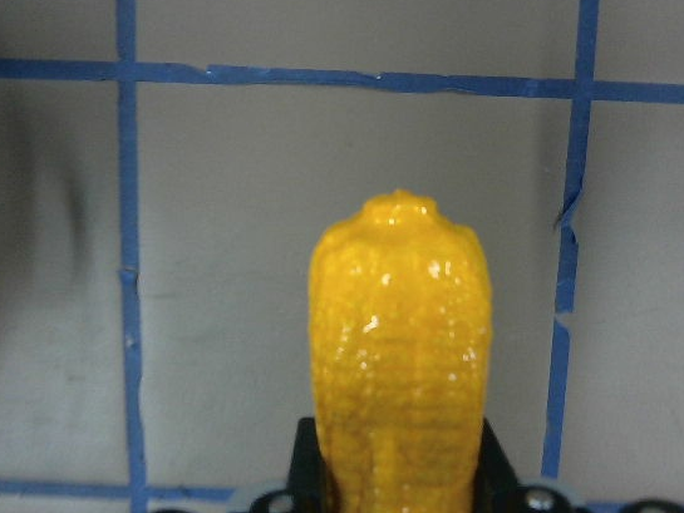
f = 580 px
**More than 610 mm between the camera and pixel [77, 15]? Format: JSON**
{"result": false}

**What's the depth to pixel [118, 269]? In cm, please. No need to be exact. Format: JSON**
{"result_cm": 32}

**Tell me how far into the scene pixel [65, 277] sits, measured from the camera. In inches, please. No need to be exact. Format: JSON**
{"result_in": 12}

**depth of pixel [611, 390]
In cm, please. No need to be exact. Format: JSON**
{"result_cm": 32}

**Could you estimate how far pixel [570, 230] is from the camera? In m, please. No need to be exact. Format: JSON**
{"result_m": 0.31}

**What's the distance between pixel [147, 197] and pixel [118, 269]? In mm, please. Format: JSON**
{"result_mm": 43}

